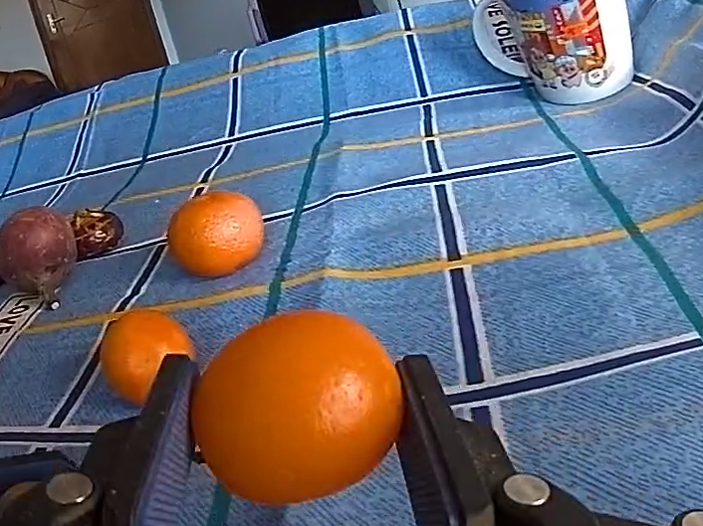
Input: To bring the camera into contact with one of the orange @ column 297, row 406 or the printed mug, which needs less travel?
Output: the orange
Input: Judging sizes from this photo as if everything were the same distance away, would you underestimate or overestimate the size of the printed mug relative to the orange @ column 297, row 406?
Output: underestimate
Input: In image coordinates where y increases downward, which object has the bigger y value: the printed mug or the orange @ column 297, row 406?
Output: the orange
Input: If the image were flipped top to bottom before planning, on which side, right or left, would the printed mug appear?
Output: right
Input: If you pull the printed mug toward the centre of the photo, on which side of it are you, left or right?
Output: left
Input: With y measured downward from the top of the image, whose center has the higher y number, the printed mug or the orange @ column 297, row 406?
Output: the orange
